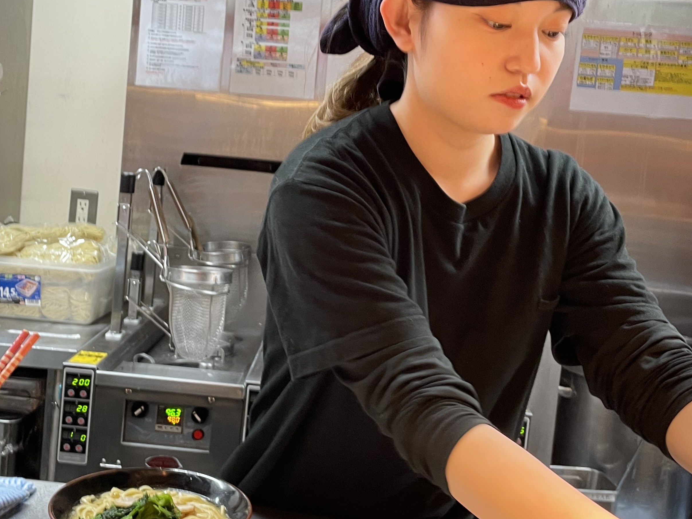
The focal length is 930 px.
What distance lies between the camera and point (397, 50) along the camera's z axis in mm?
1442

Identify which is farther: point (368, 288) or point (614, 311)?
point (614, 311)

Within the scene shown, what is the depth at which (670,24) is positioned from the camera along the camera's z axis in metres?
2.85

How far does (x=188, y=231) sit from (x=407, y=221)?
162cm

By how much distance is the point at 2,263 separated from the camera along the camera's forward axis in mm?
2550

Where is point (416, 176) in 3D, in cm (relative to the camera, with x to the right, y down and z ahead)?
(10, -12, 136)

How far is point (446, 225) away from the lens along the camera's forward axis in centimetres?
137

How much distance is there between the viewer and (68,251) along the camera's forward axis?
262cm

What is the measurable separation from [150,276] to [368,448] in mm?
1575

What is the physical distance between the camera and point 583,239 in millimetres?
1452

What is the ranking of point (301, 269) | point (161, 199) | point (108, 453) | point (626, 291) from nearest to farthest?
point (301, 269) < point (626, 291) < point (108, 453) < point (161, 199)

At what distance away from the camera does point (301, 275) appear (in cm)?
119

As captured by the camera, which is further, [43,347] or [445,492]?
[43,347]

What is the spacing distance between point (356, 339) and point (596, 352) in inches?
18.0

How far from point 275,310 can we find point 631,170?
193cm

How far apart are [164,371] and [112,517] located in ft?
4.21

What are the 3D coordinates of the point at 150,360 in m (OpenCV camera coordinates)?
(-0.53, 0.28, 2.53)

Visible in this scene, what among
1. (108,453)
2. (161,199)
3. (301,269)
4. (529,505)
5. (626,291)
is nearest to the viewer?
(529,505)

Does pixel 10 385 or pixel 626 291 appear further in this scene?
pixel 10 385

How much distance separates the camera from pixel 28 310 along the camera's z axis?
2608mm

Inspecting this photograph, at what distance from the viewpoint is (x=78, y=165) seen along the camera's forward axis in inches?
117

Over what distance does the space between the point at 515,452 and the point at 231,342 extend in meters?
1.78

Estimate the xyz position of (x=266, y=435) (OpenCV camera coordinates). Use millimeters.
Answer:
(-127, 279, 1484)
